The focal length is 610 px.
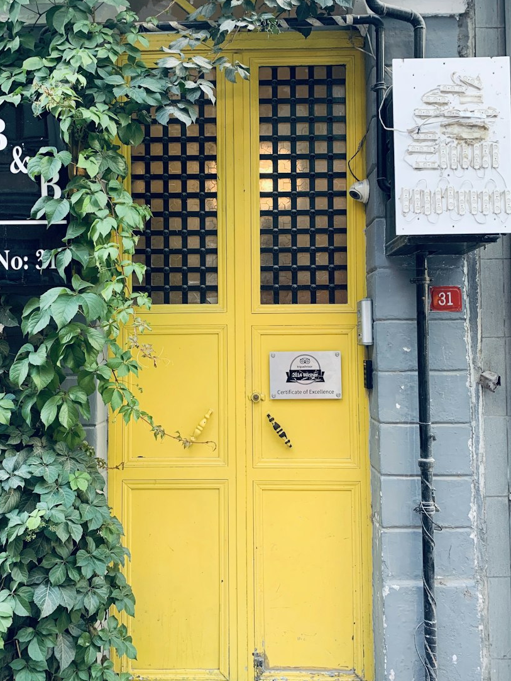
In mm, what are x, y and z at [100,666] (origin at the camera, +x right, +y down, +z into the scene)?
(-693, 1452, 2714)

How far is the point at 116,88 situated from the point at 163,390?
1.53 m

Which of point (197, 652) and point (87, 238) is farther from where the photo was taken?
point (197, 652)

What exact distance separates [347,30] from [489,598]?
3032 mm

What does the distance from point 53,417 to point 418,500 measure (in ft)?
5.80

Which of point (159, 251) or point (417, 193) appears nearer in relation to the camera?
point (417, 193)

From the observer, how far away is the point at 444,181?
264 cm

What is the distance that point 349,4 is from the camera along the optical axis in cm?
285

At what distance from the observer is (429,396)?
2934 mm

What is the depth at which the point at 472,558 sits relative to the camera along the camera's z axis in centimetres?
300

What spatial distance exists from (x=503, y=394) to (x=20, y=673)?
2.55m

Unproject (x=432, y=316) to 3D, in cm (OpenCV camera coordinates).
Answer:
(87, -12, 303)

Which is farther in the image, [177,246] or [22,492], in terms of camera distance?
[177,246]

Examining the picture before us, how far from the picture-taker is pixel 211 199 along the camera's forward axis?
132 inches

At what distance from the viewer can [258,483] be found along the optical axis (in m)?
3.28

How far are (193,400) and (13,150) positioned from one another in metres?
1.53

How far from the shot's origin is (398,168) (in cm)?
267

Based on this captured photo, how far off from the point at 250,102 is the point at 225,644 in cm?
292

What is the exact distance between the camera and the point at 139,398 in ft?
10.8

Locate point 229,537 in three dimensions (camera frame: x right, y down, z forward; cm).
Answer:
(-14, 105, 327)

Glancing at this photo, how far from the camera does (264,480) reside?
3283 millimetres
